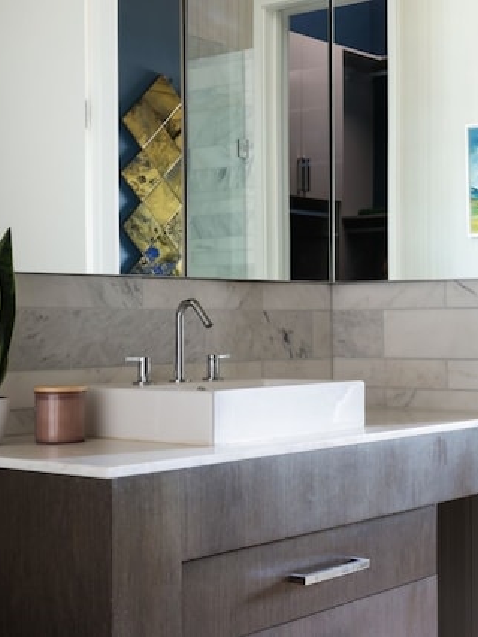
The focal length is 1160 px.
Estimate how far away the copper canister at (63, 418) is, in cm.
203.9
